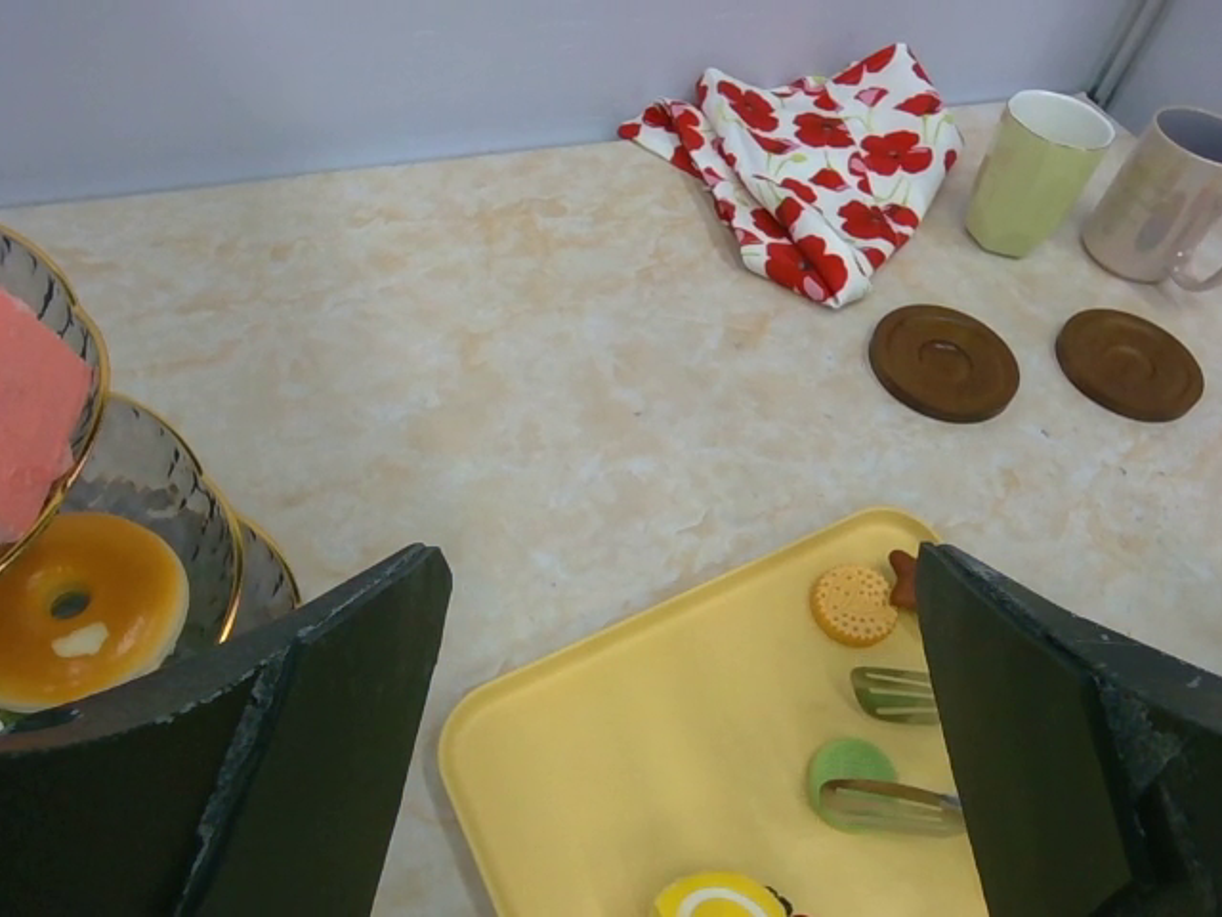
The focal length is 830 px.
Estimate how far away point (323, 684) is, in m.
0.10
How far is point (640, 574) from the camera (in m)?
0.47
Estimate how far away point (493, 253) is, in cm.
61.9
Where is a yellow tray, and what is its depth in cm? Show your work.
Location: (627, 753)
Edges: (443, 774), (871, 719)
Size in pixels = √((871 − 443)² + (774 − 719)²) = 432 px
Physical size ≈ 21.4 cm
Distance = focal length × physical size ÷ size in pixels = 830 × 21.4 ÷ 432 = 41.1 cm
